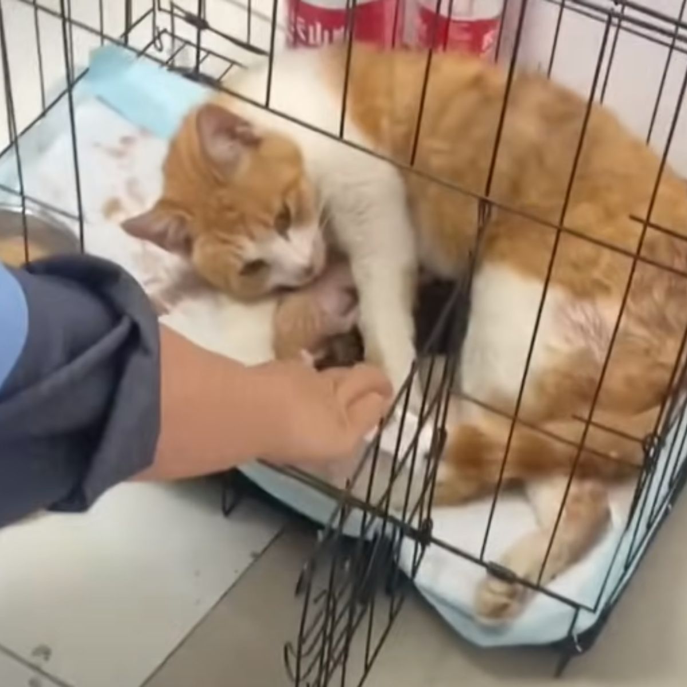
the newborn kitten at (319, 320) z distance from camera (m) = 1.67
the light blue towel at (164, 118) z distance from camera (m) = 1.79
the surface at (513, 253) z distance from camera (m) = 1.58
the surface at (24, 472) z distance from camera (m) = 1.15
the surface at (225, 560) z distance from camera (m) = 1.61
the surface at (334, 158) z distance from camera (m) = 1.66
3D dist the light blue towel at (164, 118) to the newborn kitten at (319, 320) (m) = 0.23
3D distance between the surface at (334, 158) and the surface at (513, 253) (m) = 0.16
